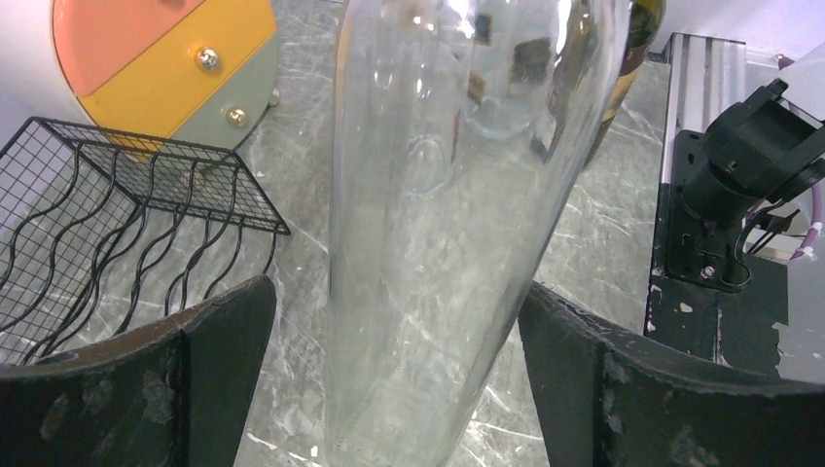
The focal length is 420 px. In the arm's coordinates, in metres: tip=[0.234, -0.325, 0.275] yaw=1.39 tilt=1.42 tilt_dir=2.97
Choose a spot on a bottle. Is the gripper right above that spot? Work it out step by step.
Bottle: pixel (637, 39)
Where the gripper would land: (421, 403)
Gap right in the image ≈ 0.183 m
Gap up in the image ≈ 0.251 m
Image right, in the arm's axes = (cos(yaw), sin(yaw)) = (cos(1.39), sin(1.39)) = (0.180, 0.984)
Image up, in the arm's axes = (-sin(yaw), cos(yaw)) = (-0.984, 0.180)
Move = gap right · image right + gap up · image up = 0.183 · (0.180, 0.984) + 0.251 · (-0.984, 0.180) = (-0.214, 0.225) m
Goal = tip + move = (0.234, -0.325) + (-0.214, 0.225) = (0.020, -0.100) m
Distance to move = √((-0.214)² + 0.225²) = 0.311 m
Lined up (within 0.02 m)? 0.311 ≥ 0.02, so no
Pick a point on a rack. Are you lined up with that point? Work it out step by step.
Rack: pixel (110, 194)
Where the gripper would land: (421, 403)
Gap right in the image ≈ -0.338 m
Gap up in the image ≈ 0.205 m
Image right, in the arm's axes = (cos(yaw), sin(yaw)) = (cos(1.39), sin(1.39)) = (0.180, 0.984)
Image up, in the arm's axes = (-sin(yaw), cos(yaw)) = (-0.984, 0.180)
Move = gap right · image right + gap up · image up = -0.338 · (0.180, 0.984) + 0.205 · (-0.984, 0.180) = (-0.263, -0.296) m
Goal = tip + move = (0.234, -0.325) + (-0.263, -0.296) = (-0.029, -0.621) m
Distance to move = √((-0.263)² + (-0.296)²) = 0.396 m
Lined up (within 0.02 m)? 0.396 ≥ 0.02, so no
